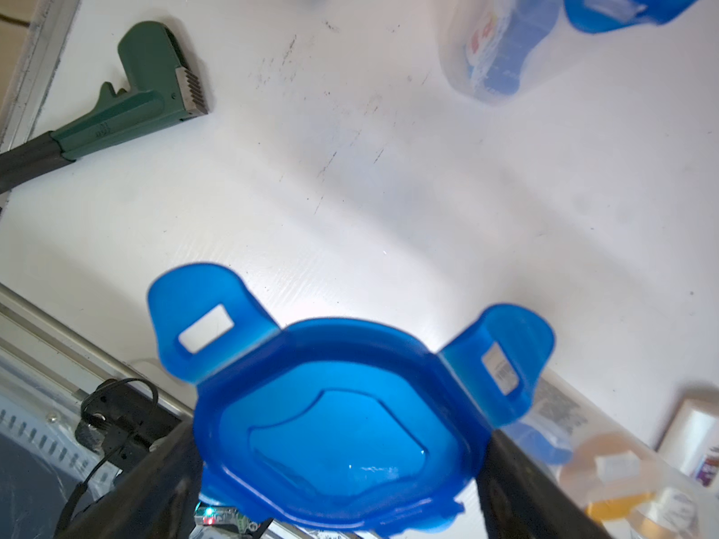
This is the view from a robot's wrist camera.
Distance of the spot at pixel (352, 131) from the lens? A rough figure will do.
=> The spot at pixel (352, 131) sits about 227 mm away.
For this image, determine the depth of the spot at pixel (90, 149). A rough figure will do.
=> 215 mm.
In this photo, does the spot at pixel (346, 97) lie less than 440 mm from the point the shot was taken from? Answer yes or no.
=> yes
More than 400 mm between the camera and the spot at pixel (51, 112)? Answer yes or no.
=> no
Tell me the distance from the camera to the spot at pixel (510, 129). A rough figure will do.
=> Depth: 229 mm.
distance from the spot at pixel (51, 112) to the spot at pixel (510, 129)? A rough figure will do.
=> 356 mm or so.
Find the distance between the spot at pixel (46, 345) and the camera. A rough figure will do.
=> Close to 254 mm.
